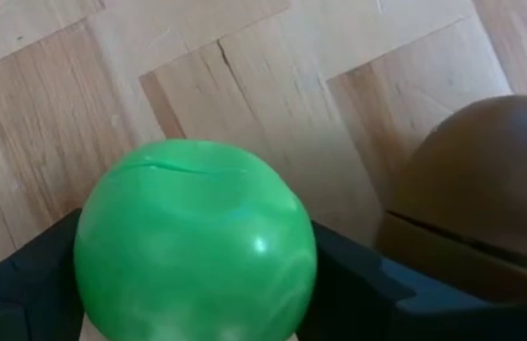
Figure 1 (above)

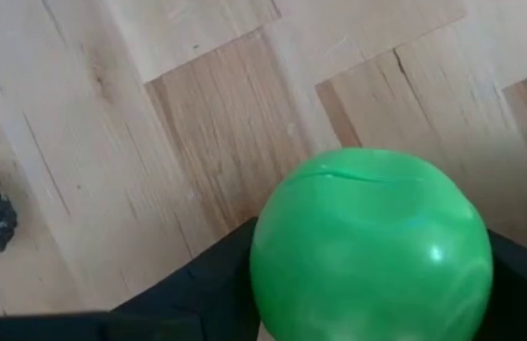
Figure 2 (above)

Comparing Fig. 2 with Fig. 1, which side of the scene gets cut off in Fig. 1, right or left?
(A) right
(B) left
B
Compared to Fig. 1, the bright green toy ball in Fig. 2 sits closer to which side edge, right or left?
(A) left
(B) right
B
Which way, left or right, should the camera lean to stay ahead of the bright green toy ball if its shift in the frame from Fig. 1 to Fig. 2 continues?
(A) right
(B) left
A
